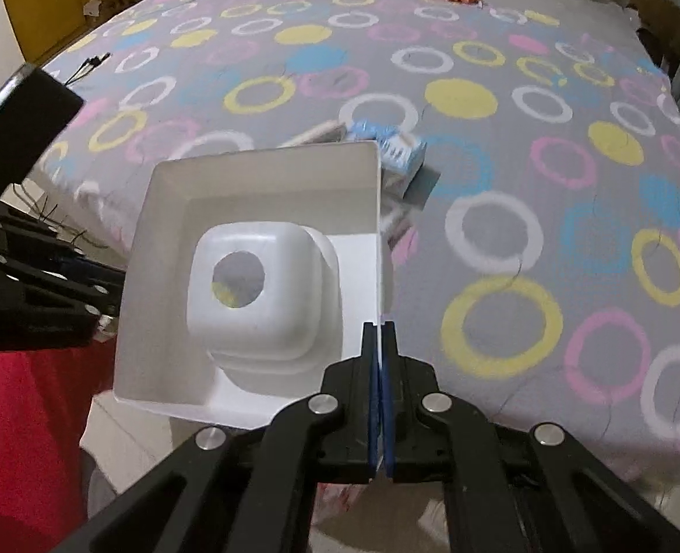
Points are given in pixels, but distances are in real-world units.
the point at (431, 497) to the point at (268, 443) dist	0.672 m.
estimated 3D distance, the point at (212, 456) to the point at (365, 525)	0.669 m.
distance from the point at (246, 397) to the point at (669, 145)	0.732 m.
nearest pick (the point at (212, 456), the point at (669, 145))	The point at (212, 456).
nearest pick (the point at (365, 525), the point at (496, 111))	The point at (496, 111).
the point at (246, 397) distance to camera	0.157 m.
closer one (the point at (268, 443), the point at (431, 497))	The point at (268, 443).
